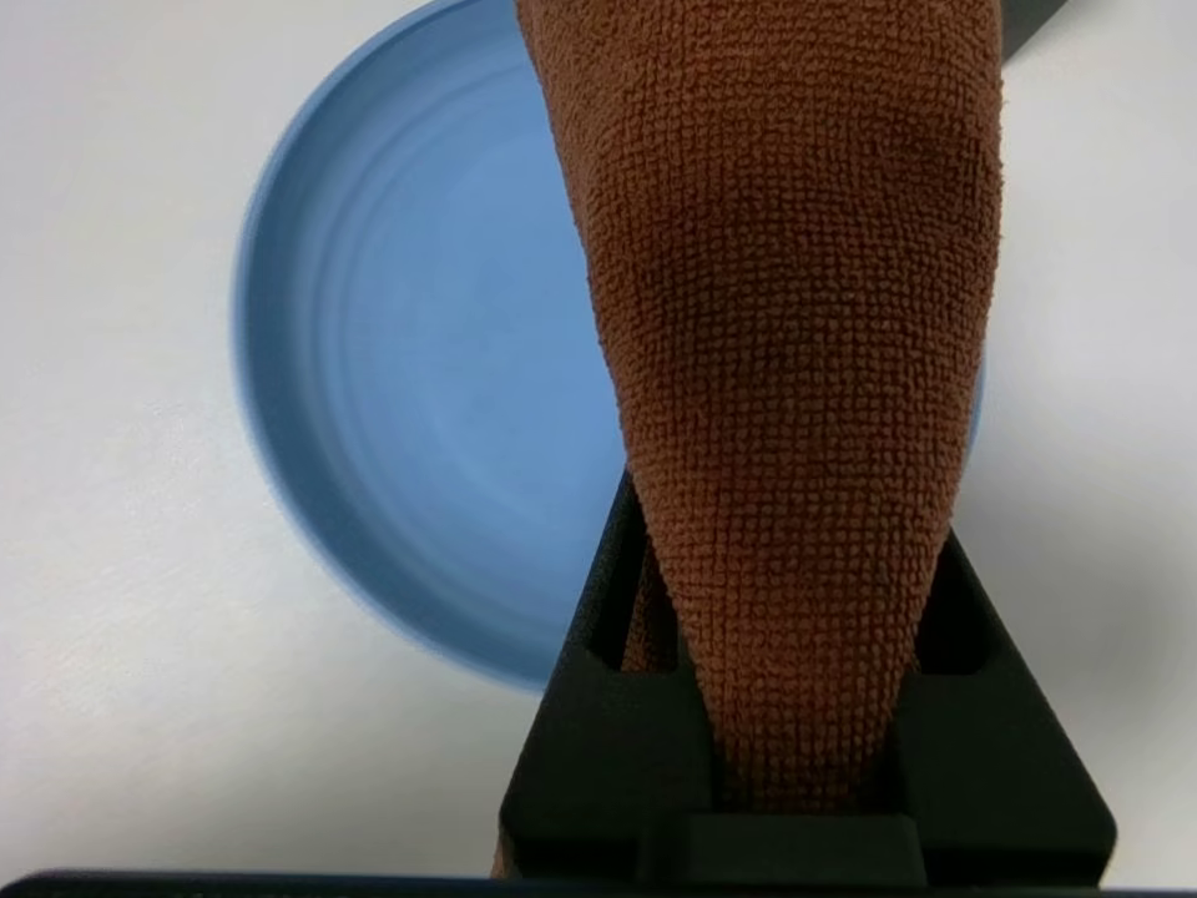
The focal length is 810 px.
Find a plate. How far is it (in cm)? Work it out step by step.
Position in the image: (409, 374)
Endpoints: (353, 53), (485, 673)
Apparent size = sqrt((485 - 353)**2 + (673 - 53)**2) = 634 px
Actual size ~ 16.2 cm
Depth = focal length * actual size / apparent size = 810 * 16.2 / 634 = 20.7 cm
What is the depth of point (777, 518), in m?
0.069
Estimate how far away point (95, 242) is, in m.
0.216
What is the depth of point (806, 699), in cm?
7.0
